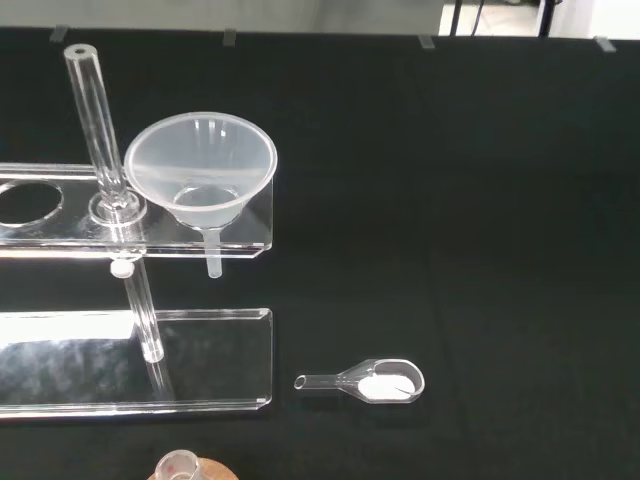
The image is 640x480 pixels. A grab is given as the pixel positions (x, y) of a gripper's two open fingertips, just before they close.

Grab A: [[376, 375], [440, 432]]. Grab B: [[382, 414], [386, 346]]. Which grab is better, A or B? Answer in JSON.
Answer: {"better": "B", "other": "finger_hits_object"}

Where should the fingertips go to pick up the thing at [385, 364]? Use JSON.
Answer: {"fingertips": [[378, 400], [387, 355]]}

